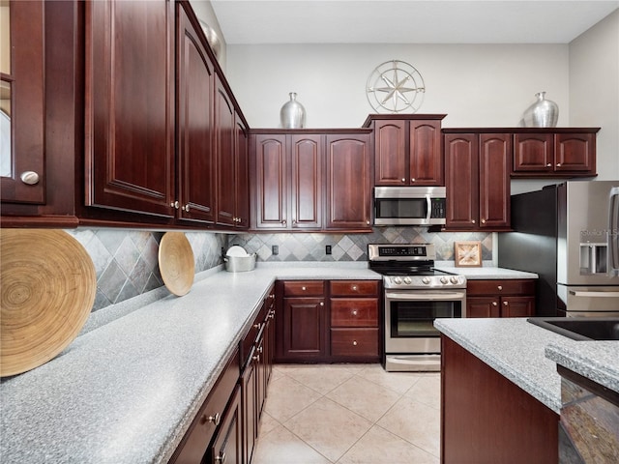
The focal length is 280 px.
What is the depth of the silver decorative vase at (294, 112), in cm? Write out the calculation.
Edge pixels: (292, 91), (292, 129)
Physical size: about 40.6 cm
Apparent size = 129 - 91 = 38 px
Depth = focal length * physical size / apparent size = 280 * 40.6 / 38 = 299.2 cm
